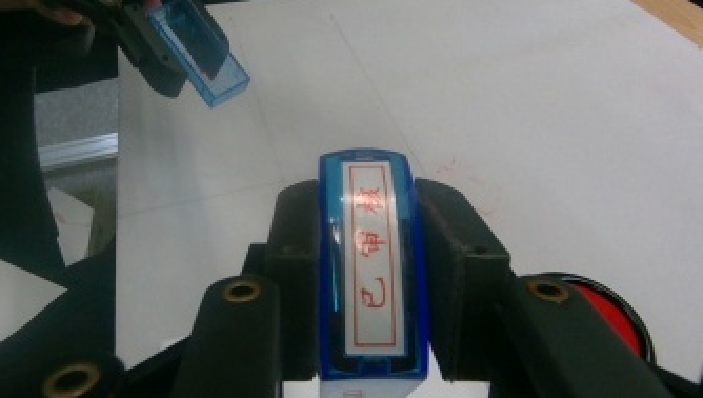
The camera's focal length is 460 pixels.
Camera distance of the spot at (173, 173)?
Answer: Roughly 0.303 meters.
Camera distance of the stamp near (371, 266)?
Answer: Roughly 0.084 meters.
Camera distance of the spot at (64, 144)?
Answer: Roughly 1.242 meters.
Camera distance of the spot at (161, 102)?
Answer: Roughly 0.350 meters.
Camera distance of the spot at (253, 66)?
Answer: Roughly 0.383 meters.
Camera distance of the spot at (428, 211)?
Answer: Roughly 0.089 meters.
